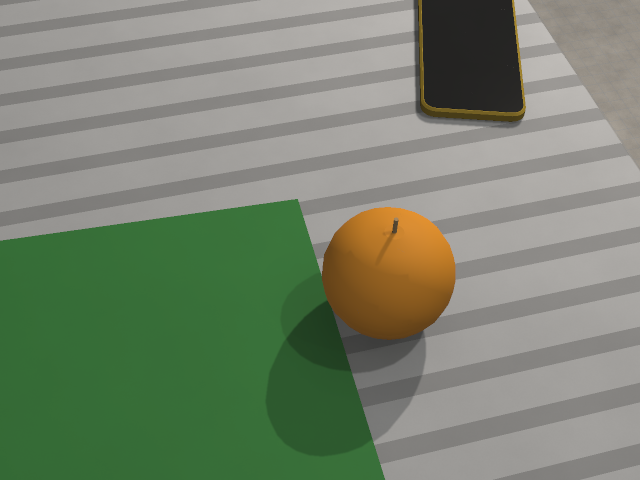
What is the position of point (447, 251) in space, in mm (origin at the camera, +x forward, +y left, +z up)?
(654, -70, -6)

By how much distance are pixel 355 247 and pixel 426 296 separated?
0.152 ft

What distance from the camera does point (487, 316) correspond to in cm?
69.9

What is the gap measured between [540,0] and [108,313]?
4.698 feet

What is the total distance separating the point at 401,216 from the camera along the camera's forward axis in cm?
65.5

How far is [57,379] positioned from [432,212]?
254 mm

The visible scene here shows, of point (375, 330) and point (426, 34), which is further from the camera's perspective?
point (426, 34)

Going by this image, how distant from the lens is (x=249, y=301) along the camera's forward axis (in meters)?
0.70

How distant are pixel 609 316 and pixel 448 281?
11.6 centimetres

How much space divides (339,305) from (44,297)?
17.4 cm

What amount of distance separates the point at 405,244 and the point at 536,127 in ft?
0.70

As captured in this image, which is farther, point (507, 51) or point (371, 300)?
point (507, 51)

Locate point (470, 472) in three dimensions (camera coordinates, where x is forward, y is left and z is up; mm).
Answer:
(629, -79, -122)

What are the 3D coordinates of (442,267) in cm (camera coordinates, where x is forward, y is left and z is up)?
(64.5, -6.6, -1.5)

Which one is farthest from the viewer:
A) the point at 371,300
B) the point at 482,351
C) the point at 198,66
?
the point at 198,66

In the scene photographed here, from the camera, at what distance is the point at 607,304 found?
709 millimetres

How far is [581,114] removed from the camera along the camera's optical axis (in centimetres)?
82.0

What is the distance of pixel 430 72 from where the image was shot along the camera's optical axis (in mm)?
829

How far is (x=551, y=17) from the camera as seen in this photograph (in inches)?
76.07

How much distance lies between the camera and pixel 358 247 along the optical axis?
0.64m

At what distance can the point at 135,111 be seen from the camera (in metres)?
0.80

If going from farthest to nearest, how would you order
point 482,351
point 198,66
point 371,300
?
point 198,66, point 482,351, point 371,300
